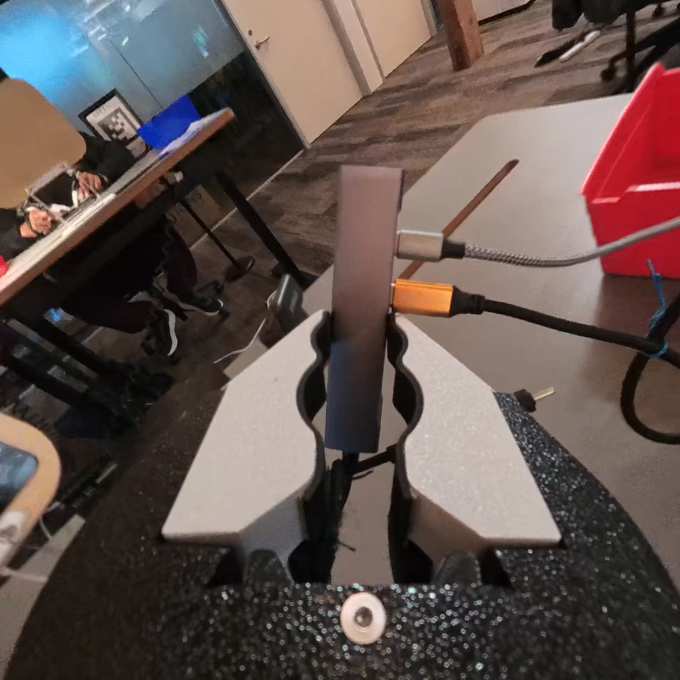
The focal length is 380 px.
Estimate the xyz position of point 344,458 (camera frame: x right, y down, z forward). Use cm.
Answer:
(0.2, 4.6, 14.5)

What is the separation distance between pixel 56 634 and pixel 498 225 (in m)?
0.553

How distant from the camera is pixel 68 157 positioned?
130.1cm

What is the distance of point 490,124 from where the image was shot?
0.713 m

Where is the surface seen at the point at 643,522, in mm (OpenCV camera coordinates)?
(197, 119, 231)

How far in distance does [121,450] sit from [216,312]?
201.0 centimetres

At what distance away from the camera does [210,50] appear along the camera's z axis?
3.368 m

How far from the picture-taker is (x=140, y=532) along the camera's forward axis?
6.4cm

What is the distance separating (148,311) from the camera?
1.949 meters

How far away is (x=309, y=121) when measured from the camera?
3.971m

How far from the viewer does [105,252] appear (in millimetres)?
1407

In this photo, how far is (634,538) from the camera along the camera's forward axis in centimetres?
5.9

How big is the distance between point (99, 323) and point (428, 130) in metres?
2.430

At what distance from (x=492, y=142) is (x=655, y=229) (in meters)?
0.532

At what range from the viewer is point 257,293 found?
2409mm

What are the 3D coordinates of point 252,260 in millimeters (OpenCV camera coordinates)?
(-605, -555, 2743)
